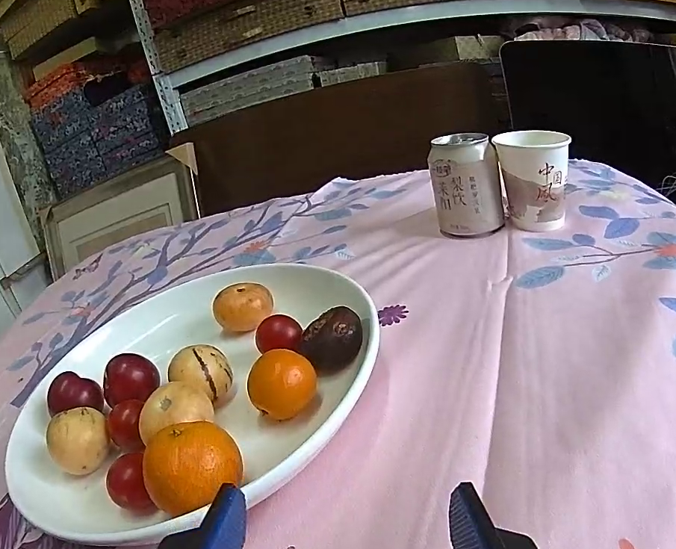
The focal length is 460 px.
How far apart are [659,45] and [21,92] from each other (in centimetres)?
199.1

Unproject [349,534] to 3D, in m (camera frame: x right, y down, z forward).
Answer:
(0.004, 0.107, 0.169)

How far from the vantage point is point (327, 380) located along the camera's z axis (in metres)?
0.25

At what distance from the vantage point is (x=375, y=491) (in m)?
0.19

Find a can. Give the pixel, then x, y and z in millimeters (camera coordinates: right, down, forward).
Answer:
(464, 187), at (110, -81, 396)

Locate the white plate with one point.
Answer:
[346,384]

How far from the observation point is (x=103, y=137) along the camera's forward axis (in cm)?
139.3

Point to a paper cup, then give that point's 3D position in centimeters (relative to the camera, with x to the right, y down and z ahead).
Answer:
(533,180), at (16.7, -8.8, 37.1)

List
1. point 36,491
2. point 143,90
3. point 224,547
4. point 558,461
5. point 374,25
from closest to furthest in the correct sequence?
1. point 224,547
2. point 558,461
3. point 36,491
4. point 374,25
5. point 143,90

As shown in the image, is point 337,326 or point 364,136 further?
point 364,136

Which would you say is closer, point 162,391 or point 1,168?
point 162,391

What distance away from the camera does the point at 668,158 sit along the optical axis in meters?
0.91

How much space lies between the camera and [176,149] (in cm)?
124.8

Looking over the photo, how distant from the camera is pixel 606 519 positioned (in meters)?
0.14

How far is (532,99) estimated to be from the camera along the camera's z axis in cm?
97.1

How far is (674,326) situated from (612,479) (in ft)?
0.39

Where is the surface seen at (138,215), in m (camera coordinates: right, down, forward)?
(-0.601, -0.202, 1.311)

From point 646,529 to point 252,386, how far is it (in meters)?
0.20

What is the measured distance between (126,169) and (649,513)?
1491 mm

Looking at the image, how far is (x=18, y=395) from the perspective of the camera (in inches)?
14.45
